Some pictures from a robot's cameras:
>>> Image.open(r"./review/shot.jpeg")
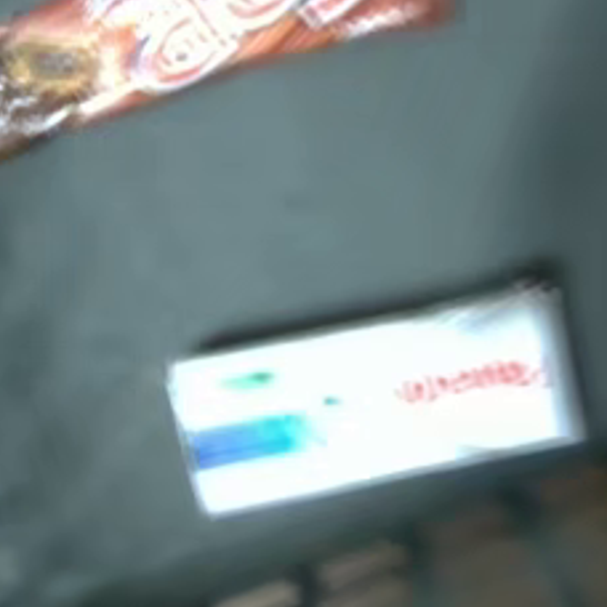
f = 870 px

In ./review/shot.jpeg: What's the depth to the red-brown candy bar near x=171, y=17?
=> About 0.309 m.
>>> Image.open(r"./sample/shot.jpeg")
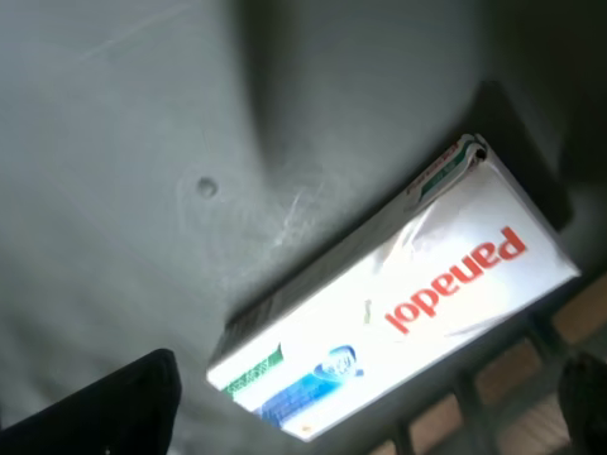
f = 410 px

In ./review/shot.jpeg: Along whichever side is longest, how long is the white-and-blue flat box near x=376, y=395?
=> About 0.133 m.
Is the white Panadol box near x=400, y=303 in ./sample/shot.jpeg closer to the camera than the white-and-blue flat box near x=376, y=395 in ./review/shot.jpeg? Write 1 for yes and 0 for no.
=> 1
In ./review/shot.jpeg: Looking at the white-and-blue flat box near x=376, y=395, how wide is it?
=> About 0.052 m.
